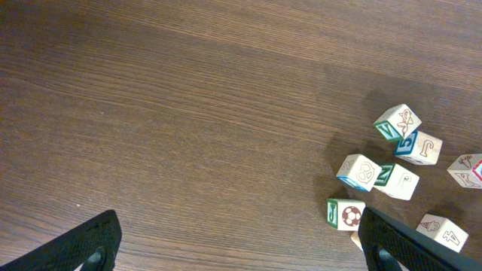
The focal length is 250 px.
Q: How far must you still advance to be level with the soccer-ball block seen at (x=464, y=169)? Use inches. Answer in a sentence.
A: Along where the gripper points, the separation between its tips and the soccer-ball block seen at (x=464, y=169) is 6.5 inches.
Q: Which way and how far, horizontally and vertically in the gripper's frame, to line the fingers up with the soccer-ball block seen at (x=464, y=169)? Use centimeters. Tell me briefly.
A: Go 26.0 centimeters to the right and 8.7 centimeters down.
